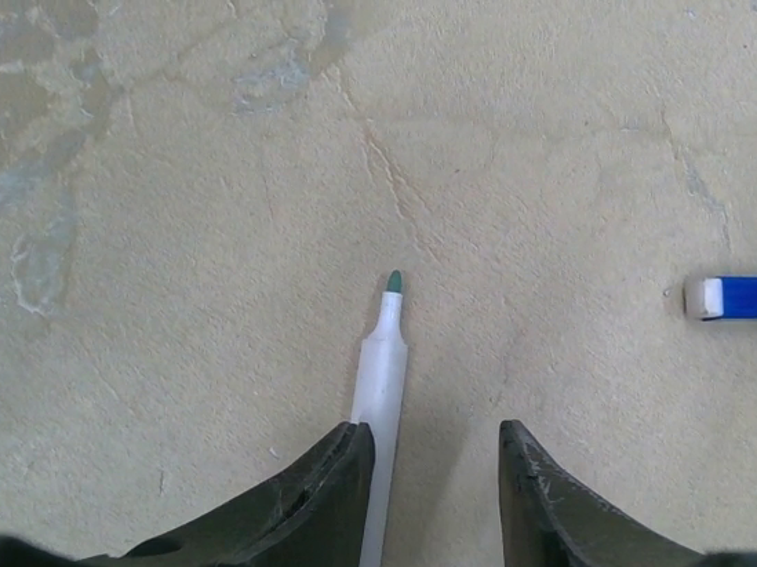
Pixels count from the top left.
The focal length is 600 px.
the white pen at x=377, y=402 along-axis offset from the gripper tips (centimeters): 1.4
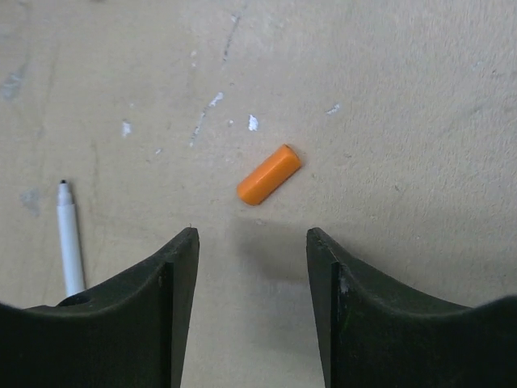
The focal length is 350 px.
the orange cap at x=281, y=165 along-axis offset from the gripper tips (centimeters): 2.5
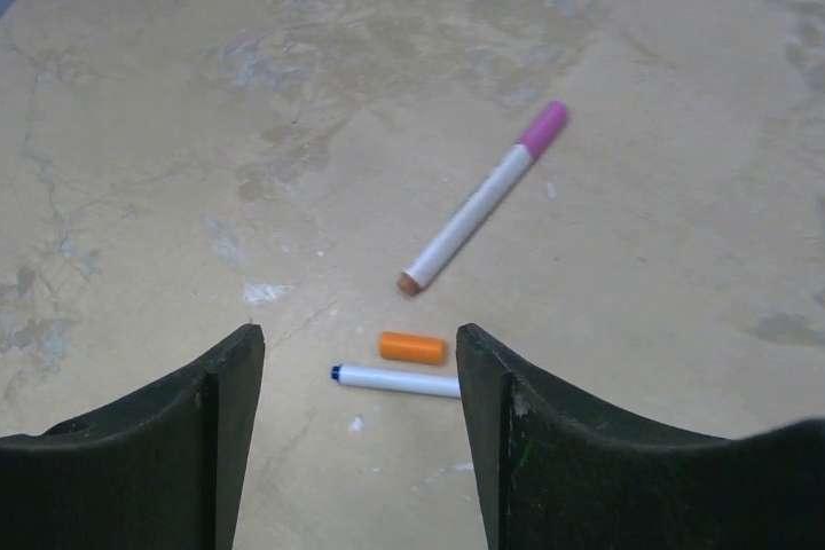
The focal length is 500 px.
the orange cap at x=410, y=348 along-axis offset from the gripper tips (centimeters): 4.2
